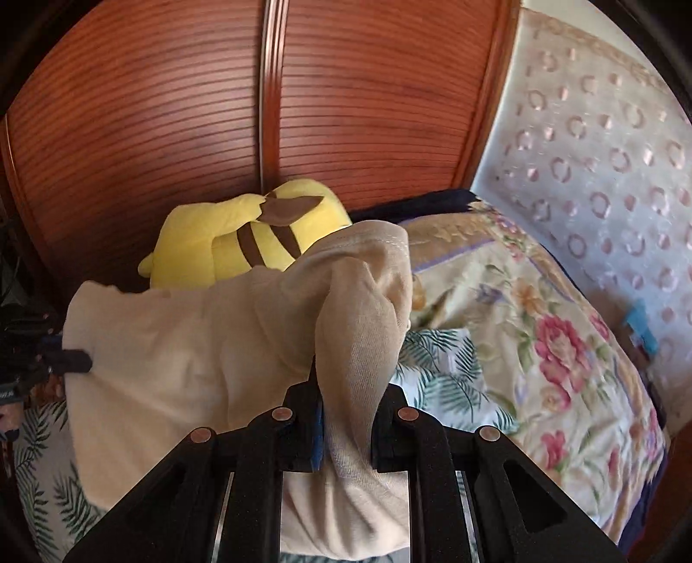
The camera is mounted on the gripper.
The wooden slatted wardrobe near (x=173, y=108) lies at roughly 36.5 cm from the camera.
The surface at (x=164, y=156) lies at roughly 43.1 cm from the camera.
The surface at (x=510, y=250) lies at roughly 74.8 cm from the camera.
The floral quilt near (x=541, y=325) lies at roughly 57.1 cm from the camera.
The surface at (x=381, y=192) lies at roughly 78.1 cm from the camera.
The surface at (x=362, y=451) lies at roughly 7.8 cm from the camera.
